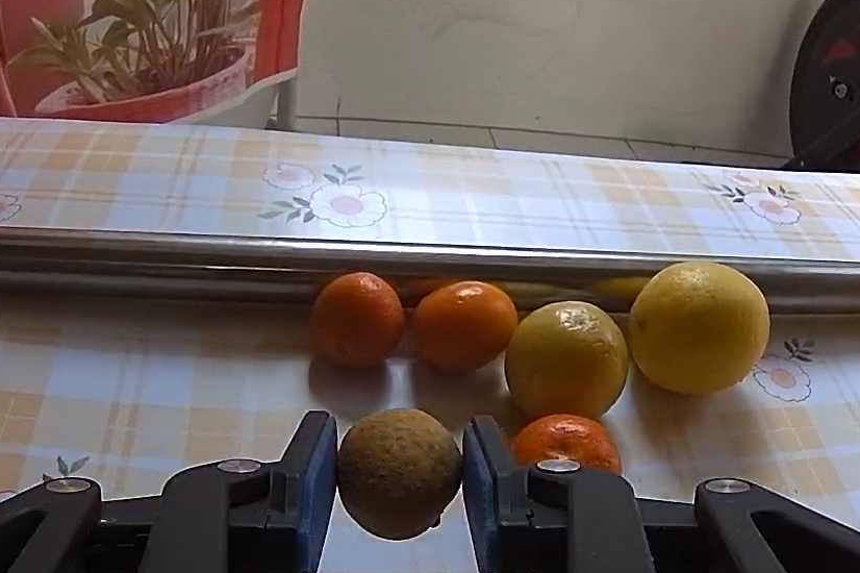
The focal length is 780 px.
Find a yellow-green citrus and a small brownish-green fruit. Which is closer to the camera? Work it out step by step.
Yellow-green citrus: at (566, 359), depth: about 27.2 cm
Small brownish-green fruit: at (398, 472), depth: about 13.0 cm
Comparison: 13.0 < 27.2
Closer: small brownish-green fruit
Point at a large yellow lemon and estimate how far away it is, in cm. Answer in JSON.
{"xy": [699, 325], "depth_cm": 28.6}
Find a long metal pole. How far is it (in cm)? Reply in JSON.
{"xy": [45, 257], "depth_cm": 30.2}
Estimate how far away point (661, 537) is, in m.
0.091
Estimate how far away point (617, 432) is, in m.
0.292
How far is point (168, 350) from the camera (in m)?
0.297
